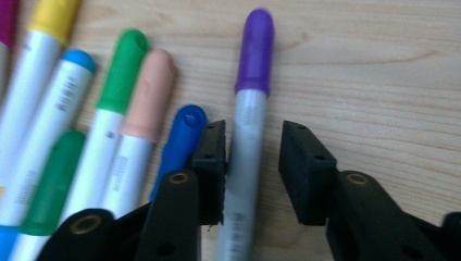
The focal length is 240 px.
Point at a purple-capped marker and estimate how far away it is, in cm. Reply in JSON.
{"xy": [252, 71], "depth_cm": 11.2}
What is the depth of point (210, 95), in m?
0.126
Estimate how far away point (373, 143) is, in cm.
11.3
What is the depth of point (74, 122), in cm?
12.5
